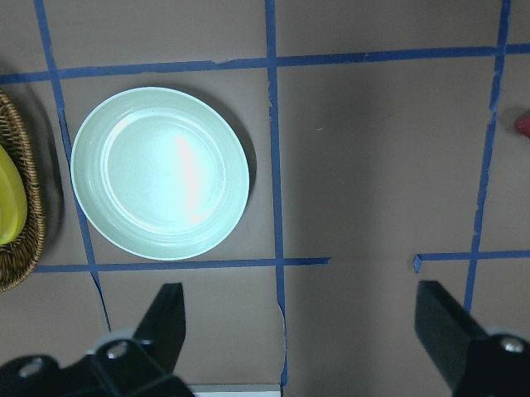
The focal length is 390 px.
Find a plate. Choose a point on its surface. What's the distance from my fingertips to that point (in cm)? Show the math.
Where the fingertips would meet: pixel (299, 290), depth ≈ 15.9 cm
Plate: pixel (159, 169), depth ≈ 44.6 cm
Forward = object depth - fingertip depth = 44.6 - 15.9 = 28.7 cm
Right of the fingertips ≈ -14.1 cm
Down from the fingertips ≈ -7.1 cm
Total distance = √(forward² + right² + down²) = √(28.7² + (-14.1)² + (-7.1)²) = 32.8 cm
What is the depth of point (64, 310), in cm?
51.9
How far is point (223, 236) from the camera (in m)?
0.450
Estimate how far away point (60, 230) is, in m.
0.481
